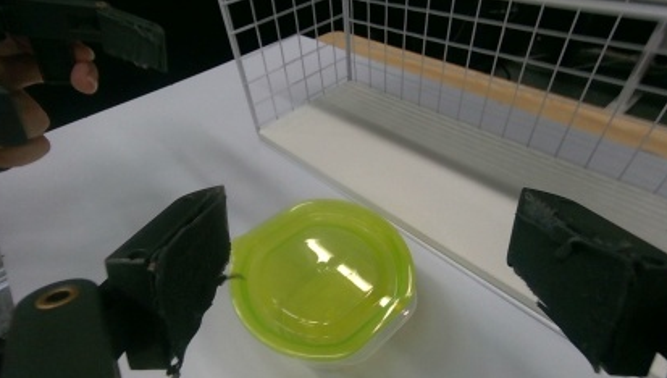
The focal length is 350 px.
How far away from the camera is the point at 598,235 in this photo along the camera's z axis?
0.07 metres

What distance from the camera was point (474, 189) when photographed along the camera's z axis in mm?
303

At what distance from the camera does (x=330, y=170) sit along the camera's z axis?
341 mm

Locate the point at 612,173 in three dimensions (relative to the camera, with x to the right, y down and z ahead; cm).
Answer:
(25.0, -1.4, 31.2)

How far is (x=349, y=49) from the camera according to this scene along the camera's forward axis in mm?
452

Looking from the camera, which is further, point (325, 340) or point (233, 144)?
point (233, 144)

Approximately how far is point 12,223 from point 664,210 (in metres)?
0.58

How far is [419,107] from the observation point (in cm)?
40.6

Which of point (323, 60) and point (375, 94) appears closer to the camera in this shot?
point (375, 94)

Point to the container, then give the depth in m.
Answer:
(323, 280), 0.212 m

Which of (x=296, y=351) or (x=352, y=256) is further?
(x=352, y=256)

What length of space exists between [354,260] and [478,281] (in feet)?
0.34

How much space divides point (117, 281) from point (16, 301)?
30.7cm

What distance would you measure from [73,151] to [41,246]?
0.16 meters

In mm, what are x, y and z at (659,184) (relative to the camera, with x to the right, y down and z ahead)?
(273, -3, 292)

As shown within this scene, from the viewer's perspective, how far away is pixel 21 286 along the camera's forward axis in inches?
11.26

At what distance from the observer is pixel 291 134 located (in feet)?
1.28

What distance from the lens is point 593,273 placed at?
0.07 m
